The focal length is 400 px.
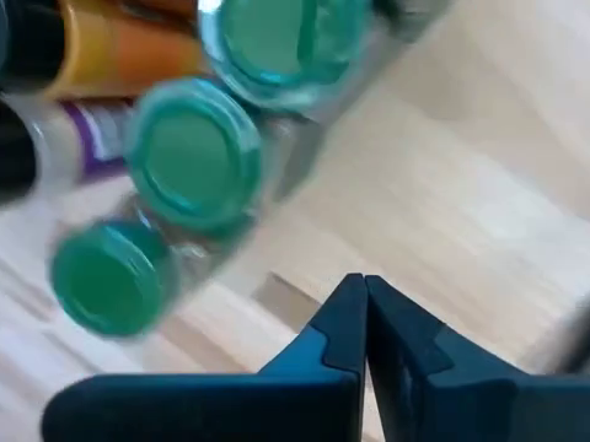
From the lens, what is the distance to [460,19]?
0.714 feet

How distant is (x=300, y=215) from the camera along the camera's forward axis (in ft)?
0.913

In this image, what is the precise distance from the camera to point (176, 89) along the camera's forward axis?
4.61 inches

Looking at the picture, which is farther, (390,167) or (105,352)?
(105,352)

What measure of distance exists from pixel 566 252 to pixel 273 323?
0.211m

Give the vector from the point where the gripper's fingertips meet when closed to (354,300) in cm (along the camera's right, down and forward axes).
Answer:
(-0.6, -0.1, -2.2)

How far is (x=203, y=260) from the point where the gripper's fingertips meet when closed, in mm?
80

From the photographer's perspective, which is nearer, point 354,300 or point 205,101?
point 354,300

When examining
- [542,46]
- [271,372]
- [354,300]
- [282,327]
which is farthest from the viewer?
[282,327]

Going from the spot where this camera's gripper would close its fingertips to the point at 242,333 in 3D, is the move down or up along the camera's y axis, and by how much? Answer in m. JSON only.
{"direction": "down", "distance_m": 0.072}

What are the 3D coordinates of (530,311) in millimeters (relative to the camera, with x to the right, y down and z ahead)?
(157, 60, 252)

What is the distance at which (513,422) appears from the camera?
0.035 metres

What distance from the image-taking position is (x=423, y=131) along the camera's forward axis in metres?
0.239

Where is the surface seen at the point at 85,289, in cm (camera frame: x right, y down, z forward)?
(-7.5, 2.5, 15.0)

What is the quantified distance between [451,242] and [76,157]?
217mm

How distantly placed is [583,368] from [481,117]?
18.9cm

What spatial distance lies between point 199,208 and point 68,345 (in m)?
0.328

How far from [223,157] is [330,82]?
1.48 inches

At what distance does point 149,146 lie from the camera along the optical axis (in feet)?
0.406

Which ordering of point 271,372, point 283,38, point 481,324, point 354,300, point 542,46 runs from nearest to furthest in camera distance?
point 271,372 < point 354,300 < point 283,38 < point 542,46 < point 481,324

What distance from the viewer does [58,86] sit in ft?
0.570

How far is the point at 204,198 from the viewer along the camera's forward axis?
125mm

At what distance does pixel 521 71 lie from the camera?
21.7 cm

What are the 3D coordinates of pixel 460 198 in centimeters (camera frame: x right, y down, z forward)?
(10.5, -1.4, 24.5)

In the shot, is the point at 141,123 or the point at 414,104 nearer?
the point at 141,123

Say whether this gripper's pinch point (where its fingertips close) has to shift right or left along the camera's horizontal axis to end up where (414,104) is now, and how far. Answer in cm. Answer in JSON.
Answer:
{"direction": "right", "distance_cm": 5.3}
